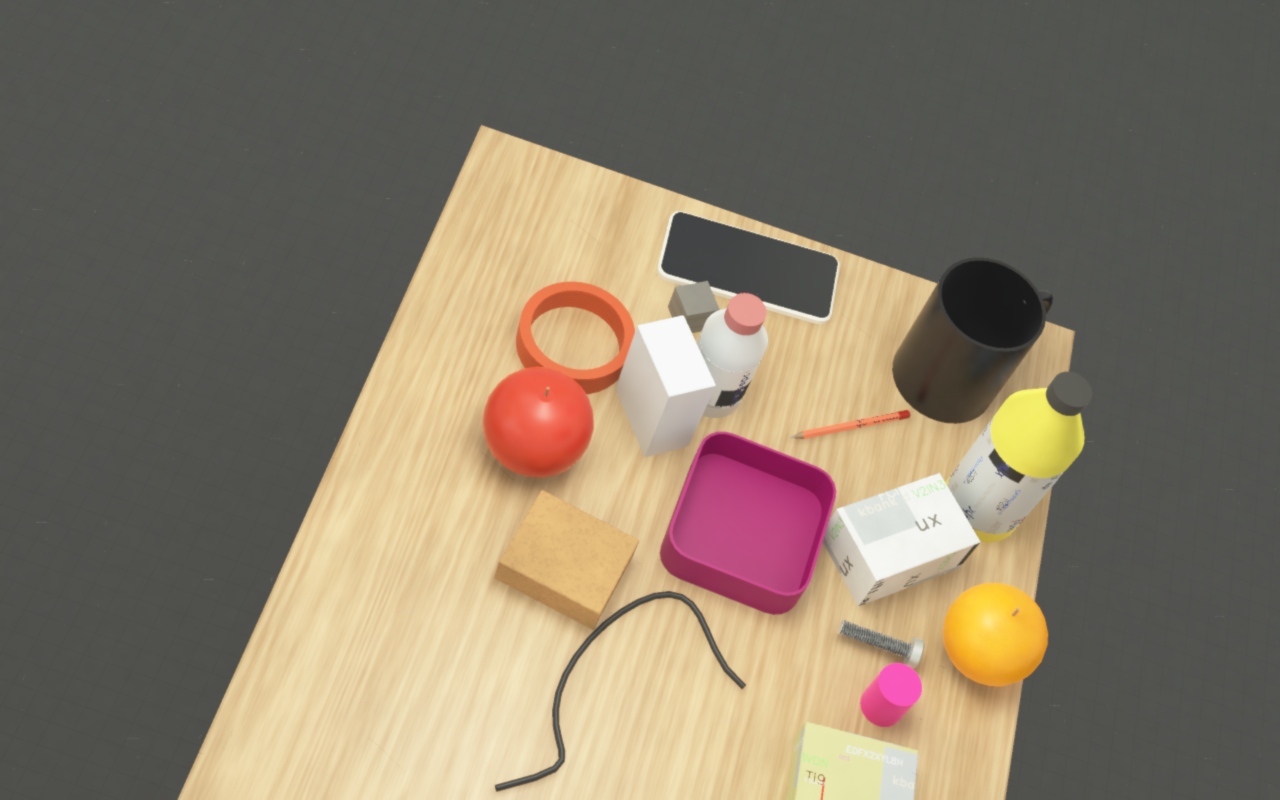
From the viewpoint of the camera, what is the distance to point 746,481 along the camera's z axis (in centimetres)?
129.3

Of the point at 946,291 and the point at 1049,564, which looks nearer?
the point at 946,291

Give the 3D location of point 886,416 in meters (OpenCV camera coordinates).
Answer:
(0.202, 0.014, 1.348)

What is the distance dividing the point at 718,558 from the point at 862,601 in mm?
114

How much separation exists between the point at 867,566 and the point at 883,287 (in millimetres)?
303

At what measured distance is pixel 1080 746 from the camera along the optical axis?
223.7 cm

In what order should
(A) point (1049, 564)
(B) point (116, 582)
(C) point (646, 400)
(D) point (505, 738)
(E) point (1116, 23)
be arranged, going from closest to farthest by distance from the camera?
(D) point (505, 738) < (C) point (646, 400) < (B) point (116, 582) < (A) point (1049, 564) < (E) point (1116, 23)

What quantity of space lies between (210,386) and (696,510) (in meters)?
1.182

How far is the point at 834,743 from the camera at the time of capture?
1.164 m

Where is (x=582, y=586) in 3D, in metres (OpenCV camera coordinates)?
(-0.042, 0.135, 1.188)

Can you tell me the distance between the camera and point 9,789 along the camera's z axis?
1930 mm

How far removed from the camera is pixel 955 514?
1262 millimetres

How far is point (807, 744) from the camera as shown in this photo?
116.0 cm

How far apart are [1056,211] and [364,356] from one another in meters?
1.193

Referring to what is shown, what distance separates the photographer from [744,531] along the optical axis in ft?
4.163

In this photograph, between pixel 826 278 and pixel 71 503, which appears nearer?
pixel 826 278

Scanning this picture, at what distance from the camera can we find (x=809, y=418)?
4.396 ft
